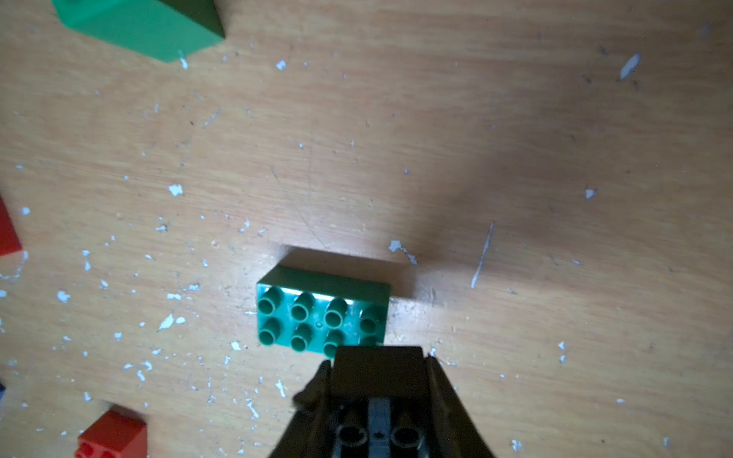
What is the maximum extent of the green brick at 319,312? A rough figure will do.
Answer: 0.06 m
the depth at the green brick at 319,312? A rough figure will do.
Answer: 0.12 m
